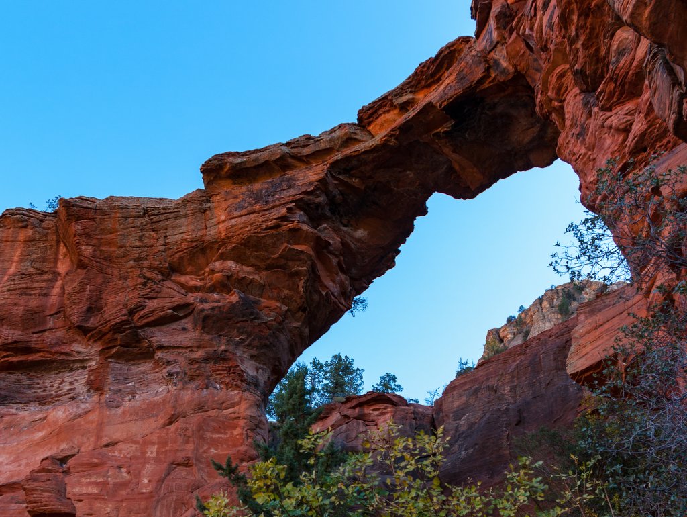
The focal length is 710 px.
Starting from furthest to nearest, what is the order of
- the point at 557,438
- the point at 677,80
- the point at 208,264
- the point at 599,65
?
1. the point at 208,264
2. the point at 557,438
3. the point at 599,65
4. the point at 677,80

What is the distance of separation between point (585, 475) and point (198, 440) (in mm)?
10559

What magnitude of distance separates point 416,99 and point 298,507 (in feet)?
54.4

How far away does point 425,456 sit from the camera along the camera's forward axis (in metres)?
24.9

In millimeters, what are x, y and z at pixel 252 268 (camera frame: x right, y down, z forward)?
(-2932, 335, 22875)

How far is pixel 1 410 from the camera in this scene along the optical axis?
19.5 m

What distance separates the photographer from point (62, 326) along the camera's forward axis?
21500 millimetres

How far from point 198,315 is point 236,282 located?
1723mm

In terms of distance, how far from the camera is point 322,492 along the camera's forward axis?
1099 cm

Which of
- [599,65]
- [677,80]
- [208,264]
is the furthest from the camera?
[208,264]

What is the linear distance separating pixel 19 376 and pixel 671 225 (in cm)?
1773

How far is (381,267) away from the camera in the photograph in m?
26.5

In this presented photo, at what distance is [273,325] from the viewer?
21828mm

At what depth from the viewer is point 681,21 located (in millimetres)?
8195

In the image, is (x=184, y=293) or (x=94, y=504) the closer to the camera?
(x=94, y=504)

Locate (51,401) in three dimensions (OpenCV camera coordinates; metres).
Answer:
(-8.18, 4.02, 19.89)

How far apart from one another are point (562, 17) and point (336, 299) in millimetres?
12054

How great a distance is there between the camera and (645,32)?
8508 millimetres

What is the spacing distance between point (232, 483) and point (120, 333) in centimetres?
749

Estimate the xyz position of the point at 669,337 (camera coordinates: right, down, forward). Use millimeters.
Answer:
(5023, 1216, 10938)

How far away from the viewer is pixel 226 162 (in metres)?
25.0

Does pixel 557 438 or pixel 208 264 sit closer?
pixel 557 438

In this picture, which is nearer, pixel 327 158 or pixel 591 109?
pixel 591 109
